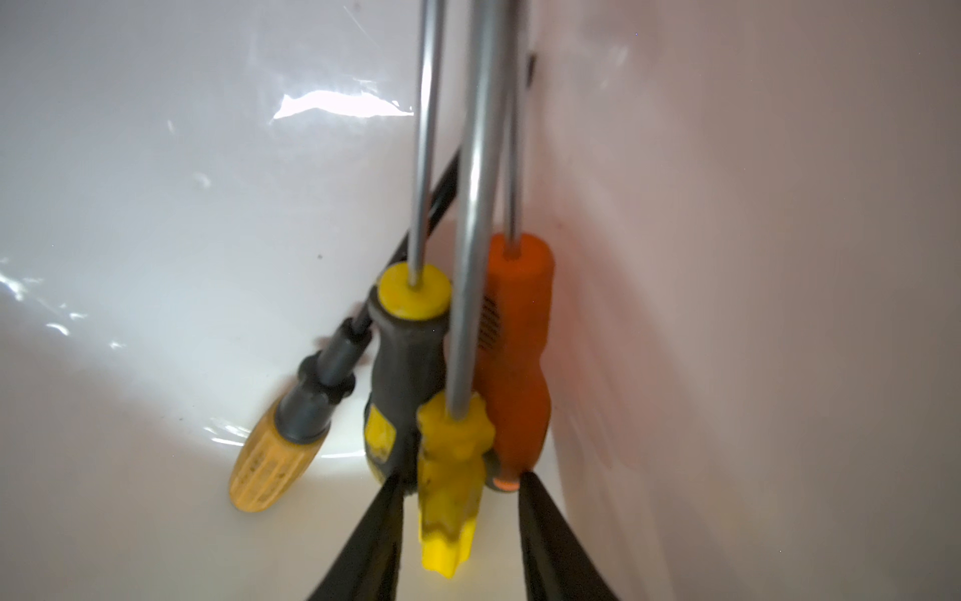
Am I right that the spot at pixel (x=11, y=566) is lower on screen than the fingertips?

Yes.

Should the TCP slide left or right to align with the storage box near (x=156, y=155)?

Going by the photo, left.

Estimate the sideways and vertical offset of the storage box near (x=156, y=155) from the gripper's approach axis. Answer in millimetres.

The gripper should go 87 mm left and 80 mm up.

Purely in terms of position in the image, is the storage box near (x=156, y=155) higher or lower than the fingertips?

The storage box near (x=156, y=155) is higher in the image.

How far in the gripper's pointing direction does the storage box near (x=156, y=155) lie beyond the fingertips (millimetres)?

Around 36 mm forward.

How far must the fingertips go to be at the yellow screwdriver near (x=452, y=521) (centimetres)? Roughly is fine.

My estimate: 1 cm.

